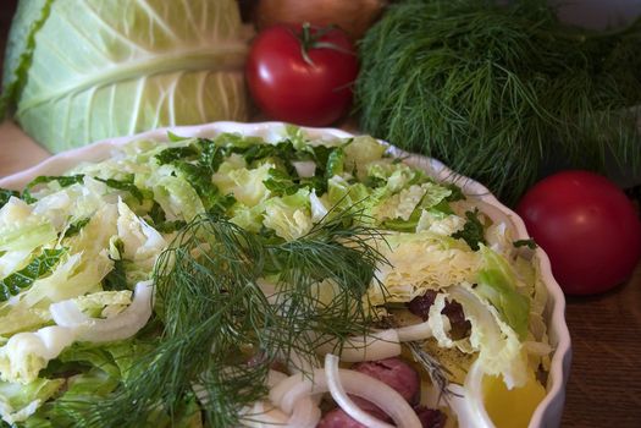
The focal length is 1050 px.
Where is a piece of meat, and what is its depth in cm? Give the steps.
Pixel: (393, 376)
Edges: (357, 363), (419, 389)
Apparent size = sqrt((419 - 357)^2 + (389 - 363)^2) = 67 px
True size: about 3.1 cm
Distance from the camera = focal length * true size / apparent size = 1050 * 3.1 / 67 = 48.6 cm
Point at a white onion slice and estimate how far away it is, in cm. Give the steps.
Pixel: (106, 324)
Edges: (57, 324), (150, 311)
Apparent size = sqrt((150 - 57)^2 + (324 - 311)^2) = 94 px
True size: about 4.3 cm
Distance from the camera = focal length * true size / apparent size = 1050 * 4.3 / 94 = 48.0 cm
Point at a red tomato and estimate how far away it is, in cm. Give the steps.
Pixel: (302, 73)
Edges: (247, 61), (352, 83)
Apparent size = sqrt((352 - 247)^2 + (83 - 61)^2) = 107 px
True size: about 7.4 cm
Distance from the camera = focal length * true size / apparent size = 1050 * 7.4 / 107 = 72.6 cm
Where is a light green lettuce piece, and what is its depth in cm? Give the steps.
Pixel: (420, 267)
Edges: (370, 284), (478, 253)
Apparent size = sqrt((478 - 370)^2 + (284 - 253)^2) = 112 px
True size: about 5.5 cm
Distance from the camera = focal length * true size / apparent size = 1050 * 5.5 / 112 = 51.6 cm
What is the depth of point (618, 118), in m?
0.630
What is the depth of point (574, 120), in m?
0.625
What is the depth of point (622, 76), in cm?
64.6
